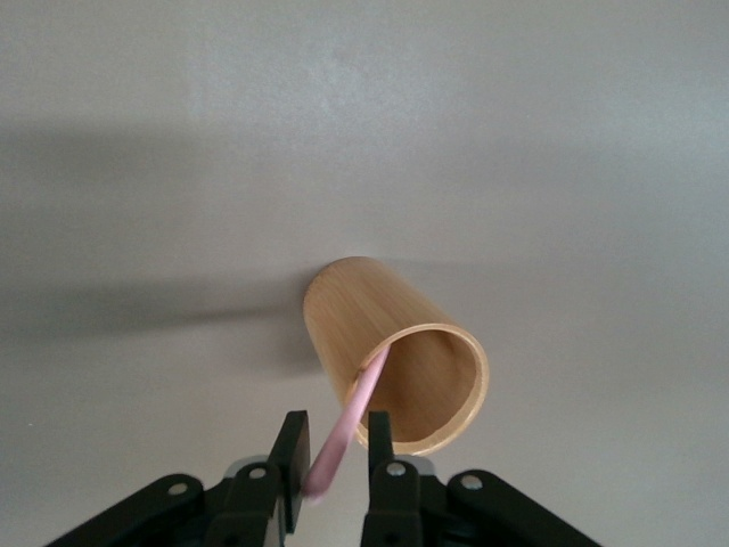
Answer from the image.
Query: Could you work out the distance between the pink chopstick seen at (345, 427) and the point at (93, 390)? Answer in a sentence.
Result: They're about 0.221 m apart.
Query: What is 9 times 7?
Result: 63
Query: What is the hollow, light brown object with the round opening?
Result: A wooden cup
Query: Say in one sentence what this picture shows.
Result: A black two-fingered gripper is next to a wooden cup on a plain grey surface, with a thin pink stick between its fingers and the end of the stick at the cup's mouth.
Query: For the log: distance between the point at (299, 323) and the point at (475, 284)? Answer in a sentence.
Result: I get 0.148 m.
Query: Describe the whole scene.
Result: A light wooden cup with an open round mouth sits on a smooth, bare grey surface, with soft shadows stretching to the left. A slim pink stick reaches from the cup's rim to between the two black fingers of a gripper at the bottom of the view. Nothing else is on the surface.
